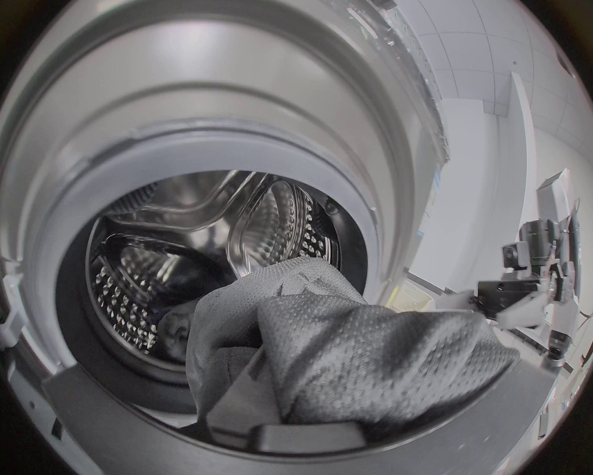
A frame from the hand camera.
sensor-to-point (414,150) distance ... 12.6cm
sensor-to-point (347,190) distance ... 9.6cm
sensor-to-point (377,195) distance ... 12.9cm
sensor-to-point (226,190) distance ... 31.6cm
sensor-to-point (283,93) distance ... 6.2cm
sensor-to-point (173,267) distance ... 31.3cm
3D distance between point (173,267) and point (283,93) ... 40.0cm
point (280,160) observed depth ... 6.7cm
